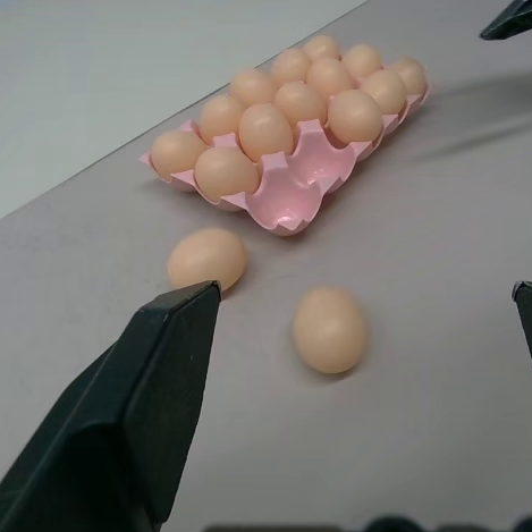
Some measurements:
Query: gripper aperture needed for the loose eggs near (331, 329)?
Result: 38 millimetres.
